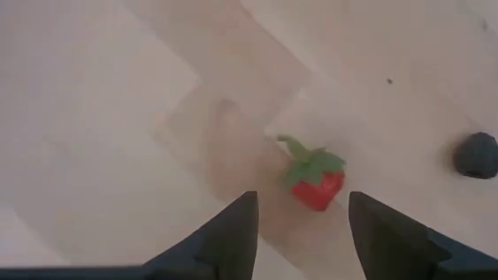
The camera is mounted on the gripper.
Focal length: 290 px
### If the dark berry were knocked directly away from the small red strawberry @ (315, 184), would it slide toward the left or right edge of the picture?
right

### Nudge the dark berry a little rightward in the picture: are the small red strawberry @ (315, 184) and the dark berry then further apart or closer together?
further apart

